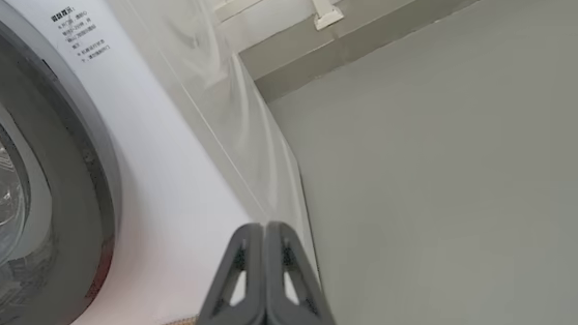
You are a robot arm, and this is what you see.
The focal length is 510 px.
The camera is separated from the point at column 80, row 26 by 422 millimetres.
Relative to the camera, the point at column 463, row 84 sits at a depth of 1023 millimetres.
Between the point at column 401, row 69 and the point at column 374, row 173, the nearer to the camera turns out to be the point at column 374, row 173.
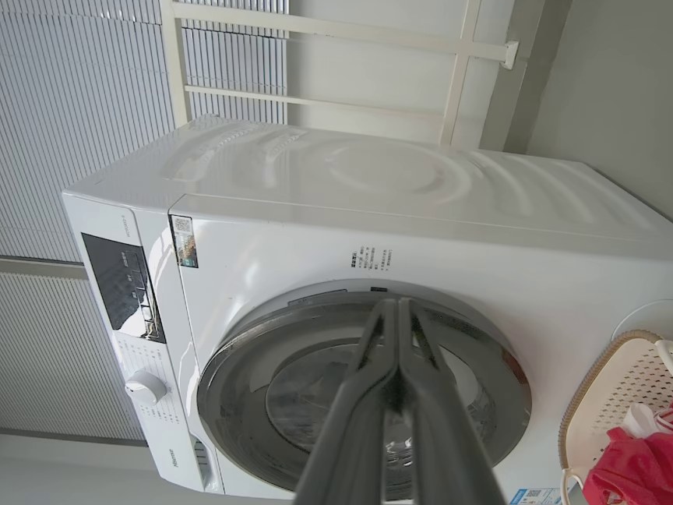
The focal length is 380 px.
The camera is separated from the point at column 564, row 476 by 528 millimetres.
Relative to the camera, the point at column 524, row 7 sits at a depth of 1004 millimetres.
Between the point at column 239, row 97 and the point at column 571, row 295, the nearer to the camera turns out to be the point at column 571, row 295.
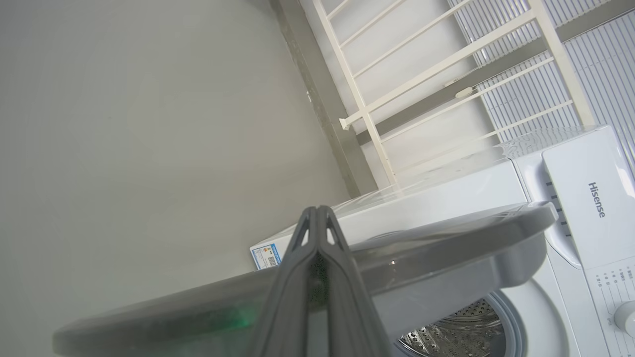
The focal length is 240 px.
The camera is separated from the point at column 253, row 236 by 736 millimetres.
